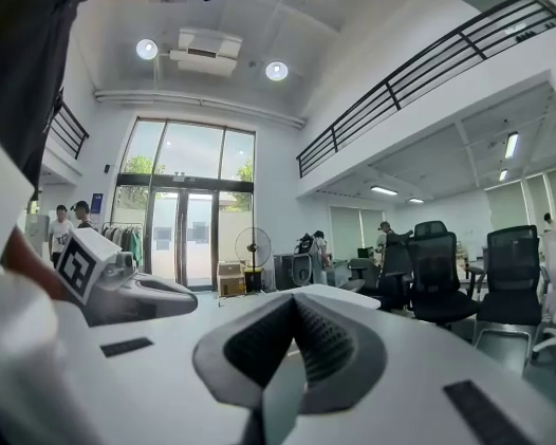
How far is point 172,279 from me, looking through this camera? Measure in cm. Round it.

347 centimetres.

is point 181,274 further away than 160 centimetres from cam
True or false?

true

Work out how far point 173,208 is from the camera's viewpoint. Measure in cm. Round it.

Close to 368 centimetres.

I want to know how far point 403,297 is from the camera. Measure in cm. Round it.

119 centimetres or so.

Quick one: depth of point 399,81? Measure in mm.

It's about 1642 millimetres away.

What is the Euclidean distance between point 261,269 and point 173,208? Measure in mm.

Estimated: 2641 millimetres.

